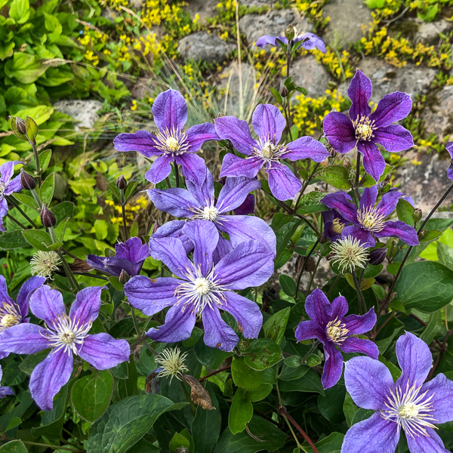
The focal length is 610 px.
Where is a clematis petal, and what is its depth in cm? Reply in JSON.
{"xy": [50, 377], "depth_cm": 42.1}
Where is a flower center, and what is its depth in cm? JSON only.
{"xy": [410, 410], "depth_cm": 41.7}
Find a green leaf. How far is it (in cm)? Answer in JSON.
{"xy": [92, 395], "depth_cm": 43.4}
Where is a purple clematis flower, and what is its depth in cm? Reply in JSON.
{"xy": [203, 287], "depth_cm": 43.8}
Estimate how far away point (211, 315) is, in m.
0.44
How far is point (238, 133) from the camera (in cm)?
46.3
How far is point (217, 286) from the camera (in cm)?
44.0
